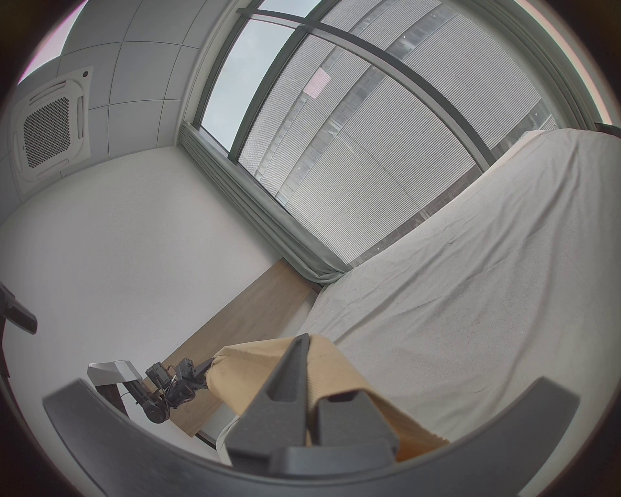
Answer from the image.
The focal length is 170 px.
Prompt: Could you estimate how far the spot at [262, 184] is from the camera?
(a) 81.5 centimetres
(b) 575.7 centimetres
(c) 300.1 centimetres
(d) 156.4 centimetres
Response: (d) 156.4 centimetres

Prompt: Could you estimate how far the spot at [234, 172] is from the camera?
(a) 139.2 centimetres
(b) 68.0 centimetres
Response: (a) 139.2 centimetres

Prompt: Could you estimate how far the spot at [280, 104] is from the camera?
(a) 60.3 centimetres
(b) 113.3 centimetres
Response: (b) 113.3 centimetres

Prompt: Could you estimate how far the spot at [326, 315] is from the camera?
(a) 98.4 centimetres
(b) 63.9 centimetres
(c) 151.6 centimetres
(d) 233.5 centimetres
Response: (a) 98.4 centimetres

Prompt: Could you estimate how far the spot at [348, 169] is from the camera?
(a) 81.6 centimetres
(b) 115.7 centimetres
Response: (b) 115.7 centimetres

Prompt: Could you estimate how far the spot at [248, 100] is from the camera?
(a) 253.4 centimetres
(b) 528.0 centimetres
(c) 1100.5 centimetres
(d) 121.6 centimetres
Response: (d) 121.6 centimetres

